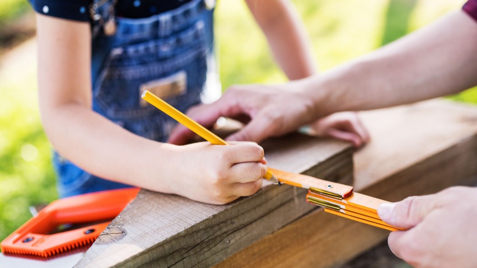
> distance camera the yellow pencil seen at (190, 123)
Approximately 0.700 m.
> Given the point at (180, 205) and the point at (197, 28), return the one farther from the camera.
The point at (197, 28), I'd say.
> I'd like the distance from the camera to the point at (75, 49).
The camera is 0.838 m from the point at (75, 49).
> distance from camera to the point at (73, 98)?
The depth is 0.829 m.
